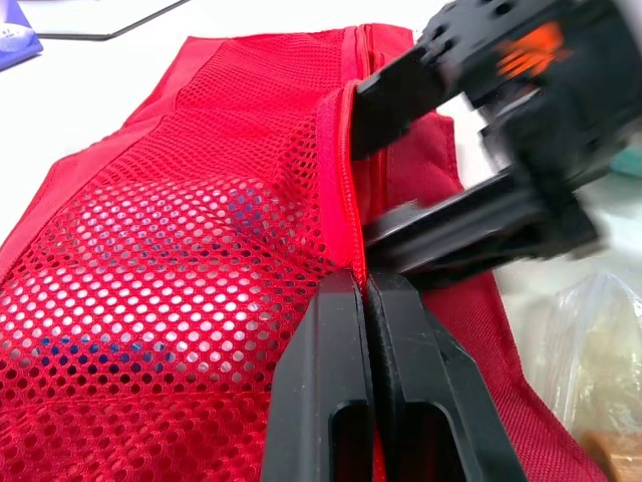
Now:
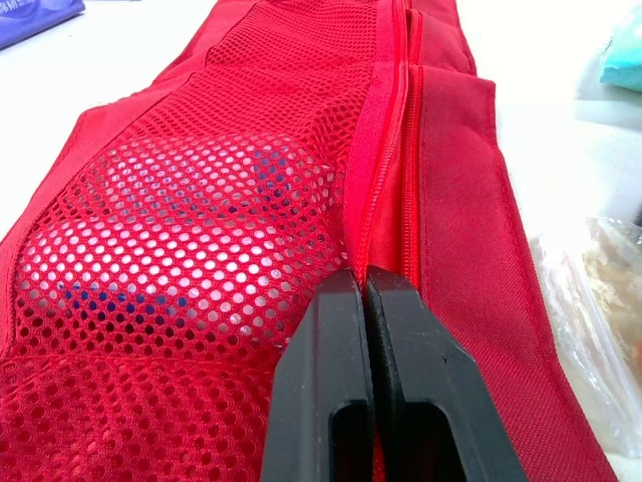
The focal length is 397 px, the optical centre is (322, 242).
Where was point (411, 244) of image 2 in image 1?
hidden
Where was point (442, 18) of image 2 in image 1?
hidden
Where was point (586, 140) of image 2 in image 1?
hidden
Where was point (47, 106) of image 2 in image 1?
out of view
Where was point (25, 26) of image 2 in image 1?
out of view
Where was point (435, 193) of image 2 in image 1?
hidden
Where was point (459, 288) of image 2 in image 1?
hidden
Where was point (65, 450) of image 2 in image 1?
out of view
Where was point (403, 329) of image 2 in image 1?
on the gripper
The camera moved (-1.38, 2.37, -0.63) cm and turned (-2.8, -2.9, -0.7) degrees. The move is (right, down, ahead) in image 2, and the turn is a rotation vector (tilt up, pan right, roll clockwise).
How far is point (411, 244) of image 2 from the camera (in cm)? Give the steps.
Same point in image 1: hidden, so can't triangulate
Depth by eye ~ 11.4 cm
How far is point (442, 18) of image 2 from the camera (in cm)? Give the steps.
Same point in image 1: hidden, so can't triangulate
Depth by eye ~ 22.0 cm
